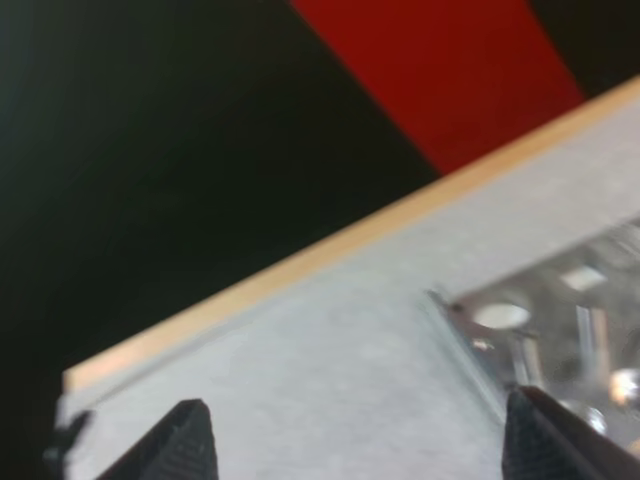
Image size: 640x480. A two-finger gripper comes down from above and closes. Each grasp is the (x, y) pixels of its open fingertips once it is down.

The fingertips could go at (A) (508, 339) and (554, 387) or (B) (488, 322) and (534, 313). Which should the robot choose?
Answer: A

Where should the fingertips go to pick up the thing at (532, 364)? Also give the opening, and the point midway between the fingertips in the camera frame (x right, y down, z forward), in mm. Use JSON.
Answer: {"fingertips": [[505, 367], [553, 357]], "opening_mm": 35, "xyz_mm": [145, 82, 452]}

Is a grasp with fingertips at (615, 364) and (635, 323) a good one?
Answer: No

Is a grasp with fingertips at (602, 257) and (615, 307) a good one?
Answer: No

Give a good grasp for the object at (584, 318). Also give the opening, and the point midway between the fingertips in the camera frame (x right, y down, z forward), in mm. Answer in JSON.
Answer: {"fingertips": [[569, 331], [614, 338]], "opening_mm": 31, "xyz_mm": [191, 61, 452]}

